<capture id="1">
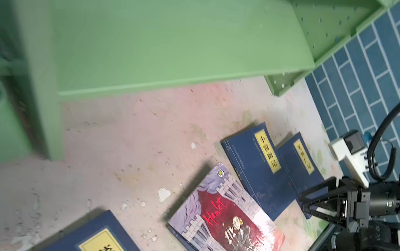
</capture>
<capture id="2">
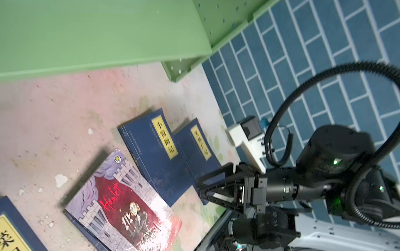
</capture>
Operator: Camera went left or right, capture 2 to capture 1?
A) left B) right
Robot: A) left
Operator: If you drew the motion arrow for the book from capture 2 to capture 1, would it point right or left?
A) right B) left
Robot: A) right
